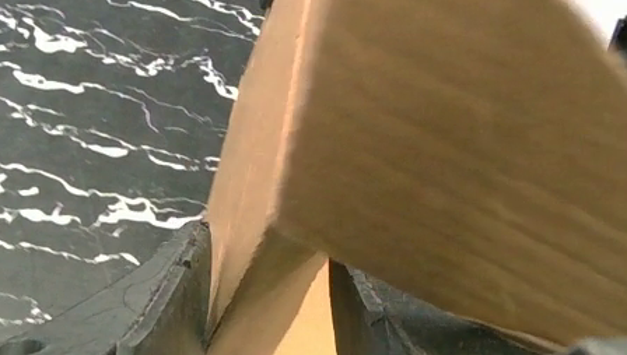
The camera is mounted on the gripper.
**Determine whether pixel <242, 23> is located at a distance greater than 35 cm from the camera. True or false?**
true

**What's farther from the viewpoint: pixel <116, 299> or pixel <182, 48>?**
pixel <182, 48>

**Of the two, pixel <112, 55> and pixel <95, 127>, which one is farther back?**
pixel <112, 55>

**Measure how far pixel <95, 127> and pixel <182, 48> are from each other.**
approx. 13.5 cm

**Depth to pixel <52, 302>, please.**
approx. 32.8 cm

